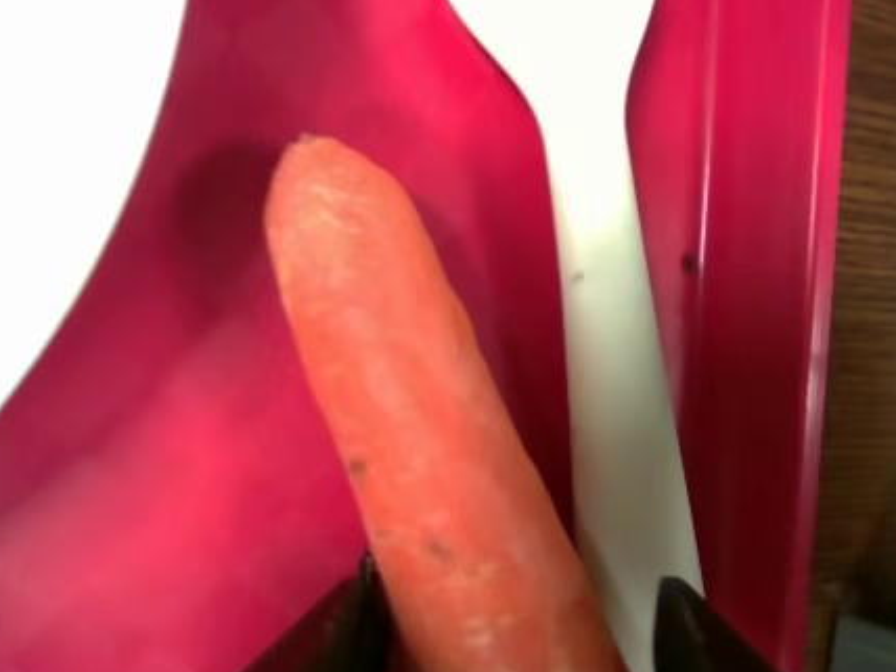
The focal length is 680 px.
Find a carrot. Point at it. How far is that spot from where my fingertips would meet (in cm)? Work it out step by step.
Where the fingertips would meet: pixel (511, 613), depth ≈ 9.5 cm
Carrot: pixel (505, 635), depth ≈ 7.5 cm
Forward = object depth − fingertip depth = 7.5 − 9.5 = -2.0 cm
Right of the fingertips ≈ 0.0 cm
Down from the fingertips ≈ -0.5 cm
Distance = √(forward² + right² + down²) = √((-2.0)² + 0.0² + (-0.5)²) = 2.1 cm
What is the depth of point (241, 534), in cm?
9.3
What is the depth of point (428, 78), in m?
0.10
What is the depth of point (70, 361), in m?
0.08
